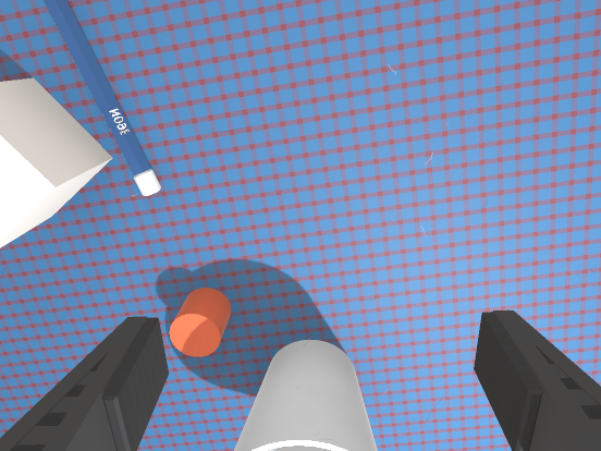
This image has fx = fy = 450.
In terms of distance to the camera, which is greater: the spot at pixel (417,429) or the cup at (307,414)?
spot at pixel (417,429)
Nearer to camera: the block at (19,160), or the cylinder at (200,322)?
block
What's the as-the-crow-flies distance from the cylinder at (200,322) to the cup at (307,414) in centimetres? Just the number.
7.4
Along the viewing direction, how far away is the pencil at (95,80) in centimetres? Just the number.
21.3
